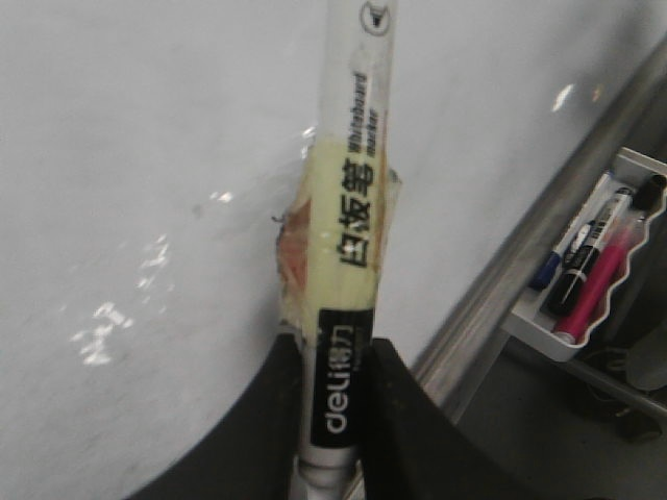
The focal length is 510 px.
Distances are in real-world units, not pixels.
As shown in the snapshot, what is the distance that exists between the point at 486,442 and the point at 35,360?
93.3 centimetres

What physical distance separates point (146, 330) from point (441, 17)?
156mm

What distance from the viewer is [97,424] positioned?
0.405 feet

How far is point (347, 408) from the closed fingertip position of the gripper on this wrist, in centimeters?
1.4

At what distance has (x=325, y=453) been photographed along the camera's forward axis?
0.332ft

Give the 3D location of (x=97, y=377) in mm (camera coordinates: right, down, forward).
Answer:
(-57, 36, 124)

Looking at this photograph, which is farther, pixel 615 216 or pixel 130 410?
pixel 615 216

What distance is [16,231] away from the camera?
0.117 m

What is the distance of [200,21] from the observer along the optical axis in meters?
0.144

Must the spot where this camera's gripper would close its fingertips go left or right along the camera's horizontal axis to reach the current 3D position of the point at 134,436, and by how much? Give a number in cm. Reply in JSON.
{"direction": "left", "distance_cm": 4.9}

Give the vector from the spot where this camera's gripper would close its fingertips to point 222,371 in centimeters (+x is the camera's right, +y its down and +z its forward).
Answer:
(-3.0, 0.6, 2.4)

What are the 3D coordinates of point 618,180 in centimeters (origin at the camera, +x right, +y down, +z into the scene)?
(25.5, -4.4, 46.5)

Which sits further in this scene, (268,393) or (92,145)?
(92,145)

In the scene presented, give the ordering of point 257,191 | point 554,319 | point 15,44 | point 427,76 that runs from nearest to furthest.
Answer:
1. point 15,44
2. point 257,191
3. point 427,76
4. point 554,319

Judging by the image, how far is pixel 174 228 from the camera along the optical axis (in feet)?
0.446

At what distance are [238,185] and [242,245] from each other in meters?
0.017

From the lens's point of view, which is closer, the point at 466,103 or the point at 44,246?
the point at 44,246

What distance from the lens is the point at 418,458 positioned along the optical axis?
0.070 metres

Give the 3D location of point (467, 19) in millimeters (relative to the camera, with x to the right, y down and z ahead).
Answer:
(53, -84, 208)

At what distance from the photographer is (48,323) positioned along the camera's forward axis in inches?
4.70

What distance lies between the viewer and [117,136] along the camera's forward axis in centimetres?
13.0

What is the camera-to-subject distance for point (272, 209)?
151 mm

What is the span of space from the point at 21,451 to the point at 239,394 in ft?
0.168

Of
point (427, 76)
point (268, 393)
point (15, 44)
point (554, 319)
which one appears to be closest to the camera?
point (268, 393)

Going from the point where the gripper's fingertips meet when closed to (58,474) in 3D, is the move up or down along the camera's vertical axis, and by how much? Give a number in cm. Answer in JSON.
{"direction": "down", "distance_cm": 2.3}

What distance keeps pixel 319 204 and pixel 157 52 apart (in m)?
0.070

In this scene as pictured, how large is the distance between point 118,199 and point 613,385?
1000mm
